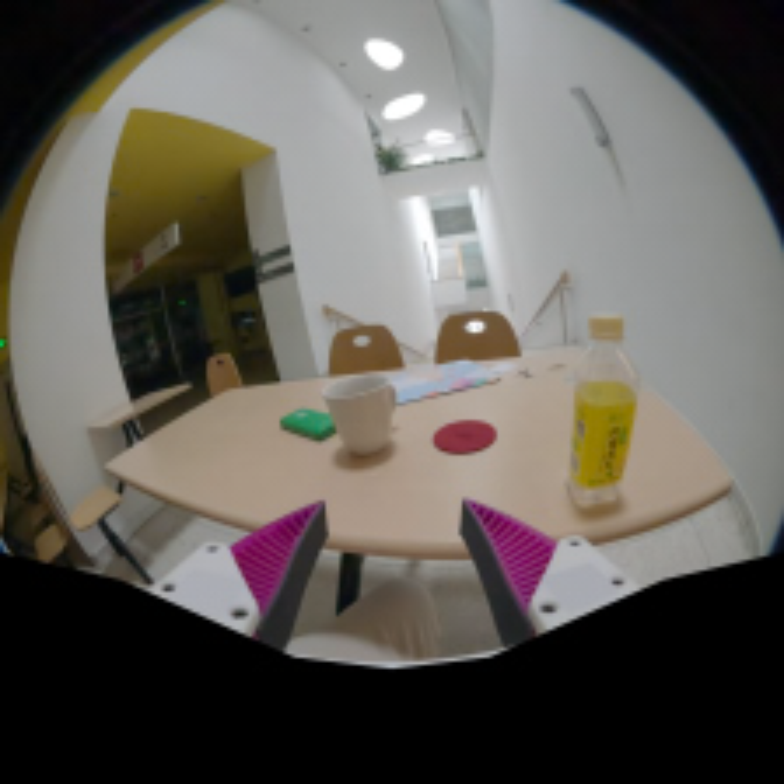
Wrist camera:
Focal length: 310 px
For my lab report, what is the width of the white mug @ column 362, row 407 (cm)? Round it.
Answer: 8
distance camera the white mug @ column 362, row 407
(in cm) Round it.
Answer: 38
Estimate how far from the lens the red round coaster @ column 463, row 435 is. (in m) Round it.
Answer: 0.42
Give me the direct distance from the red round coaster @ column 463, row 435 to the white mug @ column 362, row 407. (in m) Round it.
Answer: 0.15
